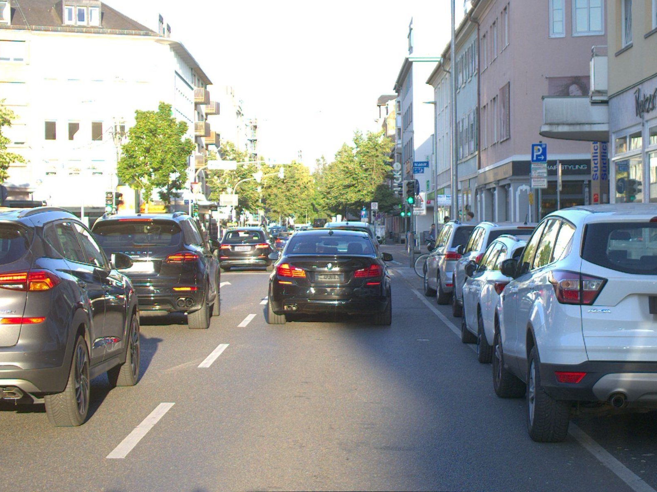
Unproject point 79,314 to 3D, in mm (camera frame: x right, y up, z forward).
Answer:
(-1733, -472, 9809)

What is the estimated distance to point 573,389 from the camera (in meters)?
9.21

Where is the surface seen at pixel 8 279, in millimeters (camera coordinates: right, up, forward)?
(-2205, -228, 9707)

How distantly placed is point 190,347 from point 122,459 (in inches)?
345

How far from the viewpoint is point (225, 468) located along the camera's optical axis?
8.87 meters

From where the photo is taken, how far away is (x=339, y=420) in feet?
36.5

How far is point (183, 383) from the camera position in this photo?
44.5 feet

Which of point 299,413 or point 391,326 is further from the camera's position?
point 391,326

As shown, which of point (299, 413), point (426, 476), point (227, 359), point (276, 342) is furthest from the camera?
point (276, 342)

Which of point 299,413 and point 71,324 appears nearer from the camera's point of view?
point 71,324

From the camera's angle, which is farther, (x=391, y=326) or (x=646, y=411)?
(x=391, y=326)

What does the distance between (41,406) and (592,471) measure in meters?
3.93

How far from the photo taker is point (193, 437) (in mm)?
10352

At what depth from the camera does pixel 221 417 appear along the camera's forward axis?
1131 centimetres

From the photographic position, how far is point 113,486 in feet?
27.1

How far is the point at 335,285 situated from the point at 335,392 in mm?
7379

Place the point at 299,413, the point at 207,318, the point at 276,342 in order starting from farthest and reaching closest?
the point at 207,318, the point at 276,342, the point at 299,413

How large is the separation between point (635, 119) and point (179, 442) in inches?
911

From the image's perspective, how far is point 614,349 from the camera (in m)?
9.00

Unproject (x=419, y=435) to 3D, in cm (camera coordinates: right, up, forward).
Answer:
(67, -138, 1030)

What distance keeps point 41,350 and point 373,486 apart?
108 inches

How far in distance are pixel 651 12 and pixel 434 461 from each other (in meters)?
22.3

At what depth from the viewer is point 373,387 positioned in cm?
1349
